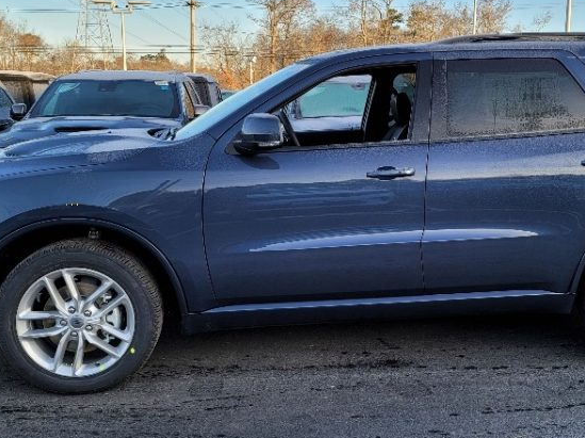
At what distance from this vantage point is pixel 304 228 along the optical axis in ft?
12.6

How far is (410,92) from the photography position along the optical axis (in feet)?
13.8

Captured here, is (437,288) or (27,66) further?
(27,66)

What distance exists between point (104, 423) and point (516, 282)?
2264 millimetres

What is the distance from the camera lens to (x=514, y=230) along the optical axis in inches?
154

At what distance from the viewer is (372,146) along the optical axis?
3.92 metres

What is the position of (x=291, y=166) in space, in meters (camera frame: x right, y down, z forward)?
(0.00, -0.27, 3.86)

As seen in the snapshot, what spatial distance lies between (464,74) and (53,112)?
6200 millimetres

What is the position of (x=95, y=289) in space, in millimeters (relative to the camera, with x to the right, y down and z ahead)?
(-1025, 368, 3968)

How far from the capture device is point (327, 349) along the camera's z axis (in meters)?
4.54

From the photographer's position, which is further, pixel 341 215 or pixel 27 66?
pixel 27 66

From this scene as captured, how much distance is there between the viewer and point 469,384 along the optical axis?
12.8 feet

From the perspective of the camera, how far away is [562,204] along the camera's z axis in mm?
3916

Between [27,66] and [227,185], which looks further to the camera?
[27,66]

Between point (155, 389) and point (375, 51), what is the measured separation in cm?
222

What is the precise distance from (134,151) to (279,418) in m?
1.56

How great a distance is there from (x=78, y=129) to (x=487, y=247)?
510 centimetres

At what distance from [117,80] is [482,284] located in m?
6.60

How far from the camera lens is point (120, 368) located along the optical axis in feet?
12.9

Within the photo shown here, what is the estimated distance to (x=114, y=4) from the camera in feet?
167

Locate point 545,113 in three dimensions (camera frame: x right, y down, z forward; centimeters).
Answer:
(142, -59, 401)
